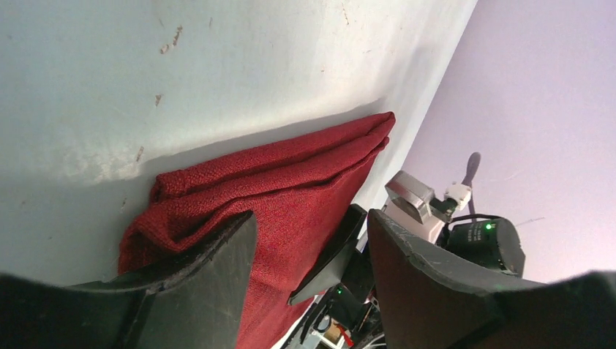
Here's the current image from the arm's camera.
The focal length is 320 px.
Prompt: Distance of pixel (243,57) relative to pixel (228,212)?
A: 5.5 cm
B: 25.0 cm
C: 11.8 cm
D: 53.1 cm
Response: A: 5.5 cm

Prompt: what depth is pixel (522,267) at
A: 32.8 cm
B: 17.8 cm
Response: A: 32.8 cm

Prompt: From the camera, how far is pixel (185,214)?
A: 10.1 cm
B: 44.3 cm
C: 21.1 cm
Response: A: 10.1 cm

Prompt: From where this photo was taken, how far away is pixel (228,212)?
A: 25.9 cm
B: 56.9 cm
C: 11.8 cm
Response: C: 11.8 cm

Prompt: How much is the distance from pixel (402,268) to pixel (522,267)?
A: 31.6 cm
B: 15.3 cm
Response: A: 31.6 cm

Prompt: What depth does the camera see pixel (301,65) at?
A: 7.5 cm
B: 13.2 cm
Response: B: 13.2 cm

Prompt: What distance is pixel (402,268) from the camera at?
A: 15.6 cm
B: 5.4 cm
C: 9.2 cm
Response: C: 9.2 cm

Prompt: distance pixel (301,65) and pixel (409,150)
A: 59.6 cm
B: 87.3 cm
C: 40.7 cm
Response: A: 59.6 cm

